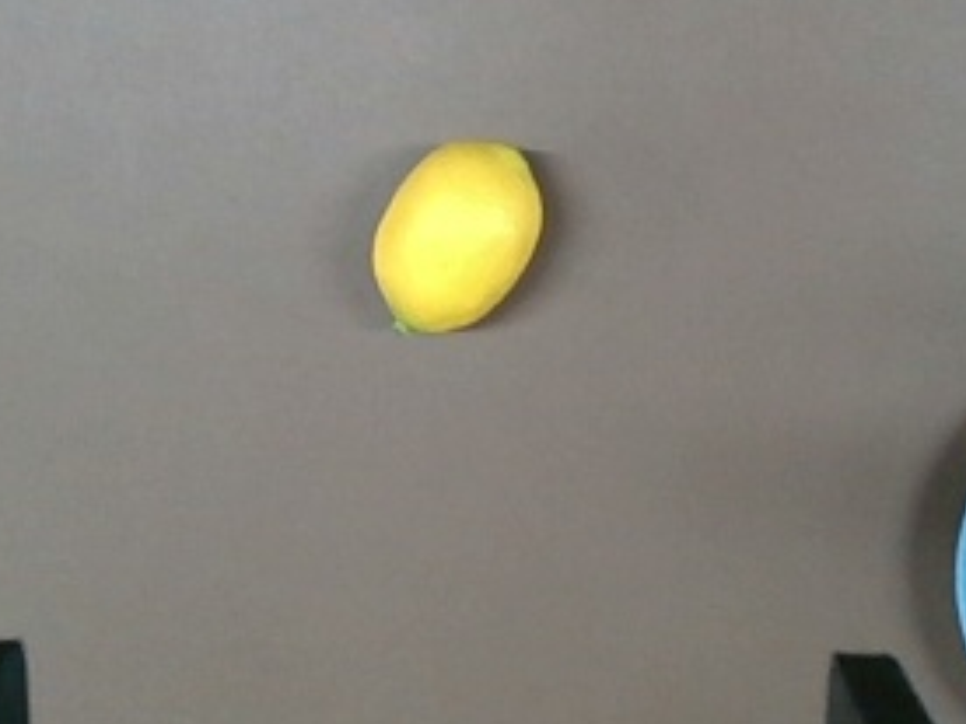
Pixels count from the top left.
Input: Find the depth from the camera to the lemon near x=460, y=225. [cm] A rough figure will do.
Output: ~54 cm
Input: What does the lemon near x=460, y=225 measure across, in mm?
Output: ~67 mm
